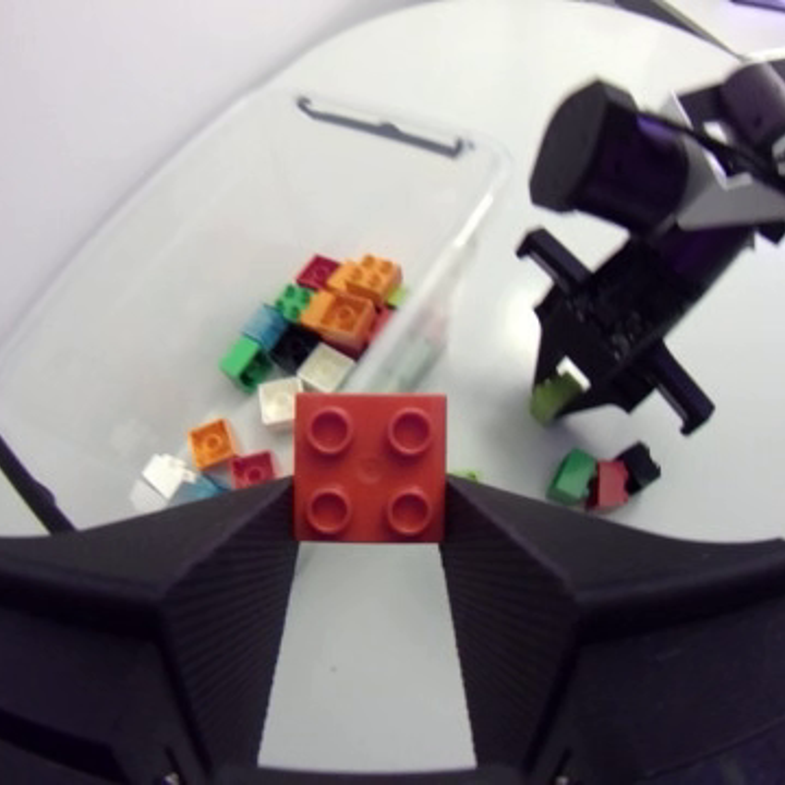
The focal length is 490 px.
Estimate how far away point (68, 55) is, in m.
0.36
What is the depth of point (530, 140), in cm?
49.5
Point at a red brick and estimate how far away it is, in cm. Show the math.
Location: (371, 456)
Edges: (295, 467), (443, 467)
Size in pixels = 443 − 295 = 148 px
Actual size ≈ 3.1 cm
Depth = focal length × actual size ÷ size in pixels = 490 × 3.1 ÷ 148 = 10.3 cm
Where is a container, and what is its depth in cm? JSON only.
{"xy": [378, 127], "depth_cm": 28.1}
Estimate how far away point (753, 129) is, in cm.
15.8
